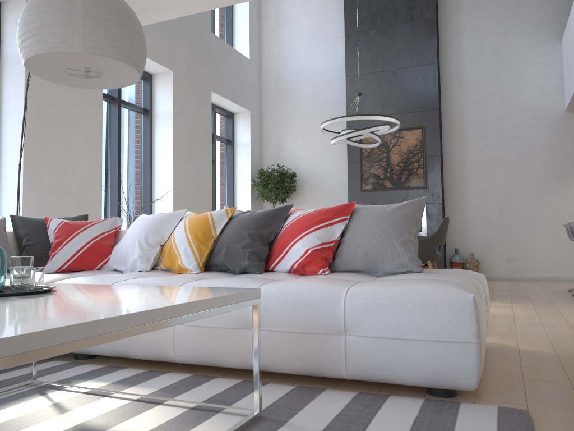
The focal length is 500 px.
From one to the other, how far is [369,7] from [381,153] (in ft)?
8.11

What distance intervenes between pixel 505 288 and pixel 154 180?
4.84 metres

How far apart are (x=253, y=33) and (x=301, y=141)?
7.26 feet

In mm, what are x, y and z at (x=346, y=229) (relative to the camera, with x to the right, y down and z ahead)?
(335, 77, 2790)

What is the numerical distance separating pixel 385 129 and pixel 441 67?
2470mm

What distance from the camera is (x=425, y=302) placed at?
1.87 m

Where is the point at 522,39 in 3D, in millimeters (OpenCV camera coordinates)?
(3612, -2699, 7635)

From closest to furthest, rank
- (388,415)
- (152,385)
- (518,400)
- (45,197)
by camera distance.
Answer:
(388,415) → (518,400) → (152,385) → (45,197)

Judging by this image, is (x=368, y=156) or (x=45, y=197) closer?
(x=45, y=197)

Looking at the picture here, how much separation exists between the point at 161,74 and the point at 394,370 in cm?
603

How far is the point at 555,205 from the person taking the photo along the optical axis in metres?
7.35

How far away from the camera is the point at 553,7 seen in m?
7.49

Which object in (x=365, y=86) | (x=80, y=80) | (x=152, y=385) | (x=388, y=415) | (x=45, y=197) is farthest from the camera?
(x=365, y=86)

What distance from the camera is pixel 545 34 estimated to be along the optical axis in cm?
752

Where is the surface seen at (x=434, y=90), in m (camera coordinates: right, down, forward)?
(2.31, -1.96, 7.82)

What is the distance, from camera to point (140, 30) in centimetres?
245

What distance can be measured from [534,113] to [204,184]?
5.10 m

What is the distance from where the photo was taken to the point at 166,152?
6.82m

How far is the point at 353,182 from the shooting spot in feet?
27.1

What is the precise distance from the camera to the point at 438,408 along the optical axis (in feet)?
5.72

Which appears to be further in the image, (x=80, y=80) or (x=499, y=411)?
(x=80, y=80)

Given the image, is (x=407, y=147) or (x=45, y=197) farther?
(x=407, y=147)

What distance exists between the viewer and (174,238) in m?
3.12
